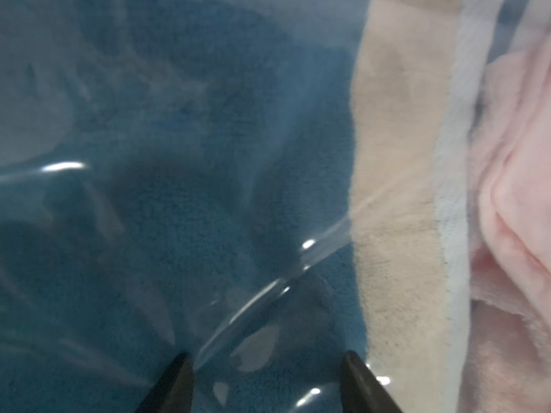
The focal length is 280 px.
From the look of it, the point at (183, 101) is 7cm from the camera.
The point at (504, 140) lies at roughly 9cm from the camera.
The camera sees the point at (79, 54) at a depth of 6cm.
The extra depth of the point at (519, 84) over the point at (221, 17) is 2cm.
The camera sees the point at (358, 94) at a depth of 8cm.
